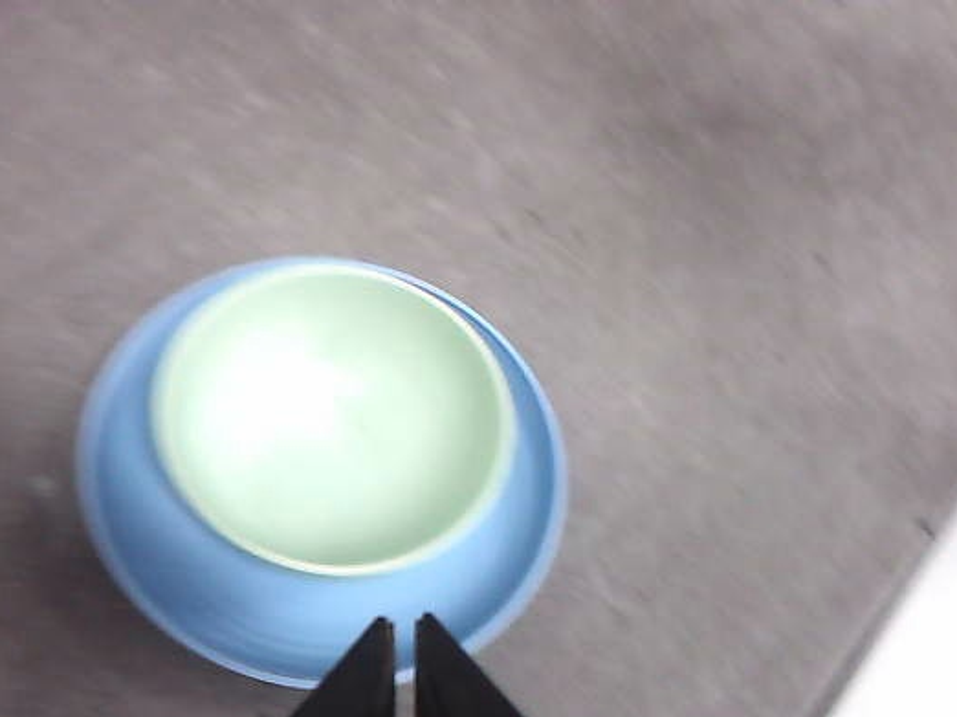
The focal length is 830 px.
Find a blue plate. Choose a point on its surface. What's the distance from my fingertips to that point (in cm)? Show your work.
Where the fingertips would meet: at (412, 641), depth ~ 12.3 cm
Blue plate: at (272, 622), depth ~ 31.5 cm
Forward = object depth - fingertip depth = 31.5 - 12.3 = 19.2 cm
Right of the fingertips ~ -5.2 cm
Down from the fingertips ~ 3.9 cm
Distance = sqrt(forward**2 + right**2 + down**2) = sqrt(19.2**2 + (-5.2)**2 + 3.9**2) = 20.3 cm
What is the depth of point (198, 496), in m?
0.321
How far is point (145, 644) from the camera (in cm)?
33.1
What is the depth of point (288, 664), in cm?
30.9
